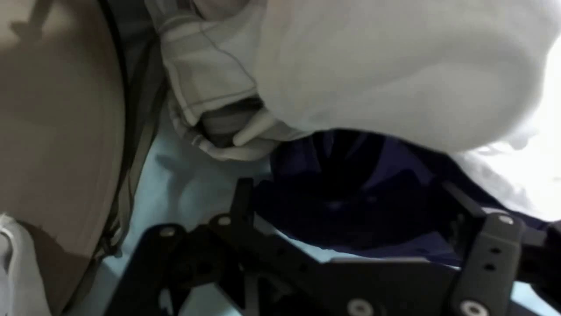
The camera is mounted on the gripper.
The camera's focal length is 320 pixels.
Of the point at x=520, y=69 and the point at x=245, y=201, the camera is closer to the point at x=520, y=69.
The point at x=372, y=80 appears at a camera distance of 0.10 metres.
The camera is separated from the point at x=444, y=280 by 0.09 metres.
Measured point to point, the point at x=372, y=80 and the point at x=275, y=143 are 0.13 metres apart.
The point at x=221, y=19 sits 0.18 metres from the camera.
